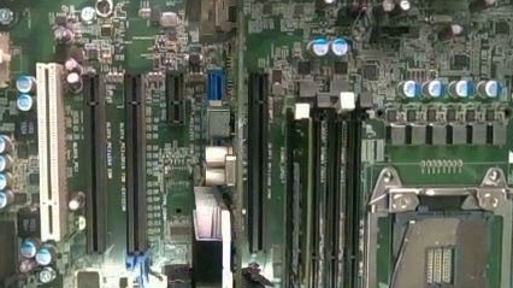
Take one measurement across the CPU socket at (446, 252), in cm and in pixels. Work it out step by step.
Physical span ≈ 7.7 cm
Opposite edges: (366, 250), (512, 254)
Apparent span = √((512 - 366)² + (254 - 250)²) = 146 px
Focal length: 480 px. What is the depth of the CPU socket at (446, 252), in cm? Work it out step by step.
Depth = focal length · physical span / apparent span = 480 · 7.7 / 146 = 25.3 cm
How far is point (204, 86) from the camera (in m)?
0.24
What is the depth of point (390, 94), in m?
0.24
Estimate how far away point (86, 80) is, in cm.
23.2
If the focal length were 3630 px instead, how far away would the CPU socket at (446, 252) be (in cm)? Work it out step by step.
Depth = focal length · physical span / apparent span = 3630 · 7.7 / 146 = 191.4 cm
